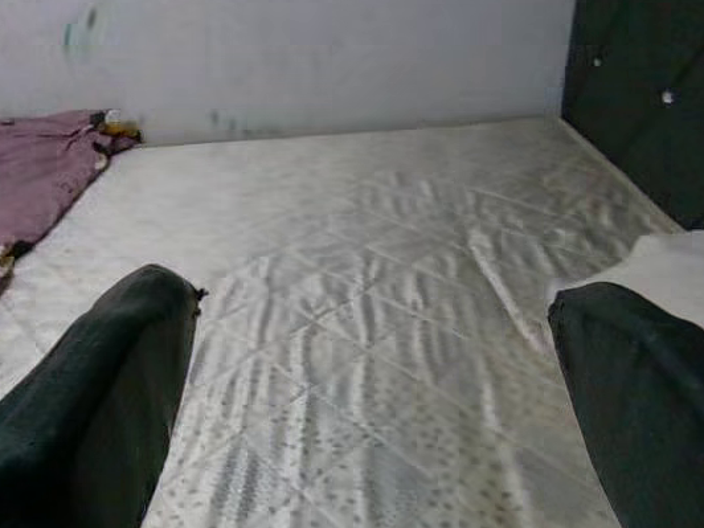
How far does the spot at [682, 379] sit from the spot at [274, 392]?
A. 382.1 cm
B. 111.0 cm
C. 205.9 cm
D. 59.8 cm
D

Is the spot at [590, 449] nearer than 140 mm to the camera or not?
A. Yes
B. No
A

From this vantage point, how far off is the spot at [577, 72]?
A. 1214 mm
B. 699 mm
A

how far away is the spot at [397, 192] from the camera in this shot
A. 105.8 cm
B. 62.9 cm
A

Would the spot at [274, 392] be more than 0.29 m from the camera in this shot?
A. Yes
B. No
A

